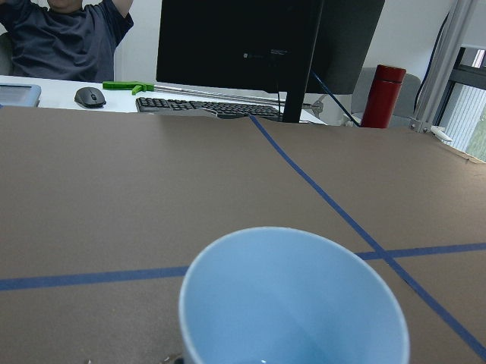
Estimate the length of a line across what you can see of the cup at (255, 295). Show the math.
True size ≈ 8.4 cm
Opposite edges: (179, 295), (393, 295)
Size in the image = 393 - 179 = 214 px
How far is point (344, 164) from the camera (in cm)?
51.2
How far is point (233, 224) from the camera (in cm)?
32.2
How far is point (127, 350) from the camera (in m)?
0.19
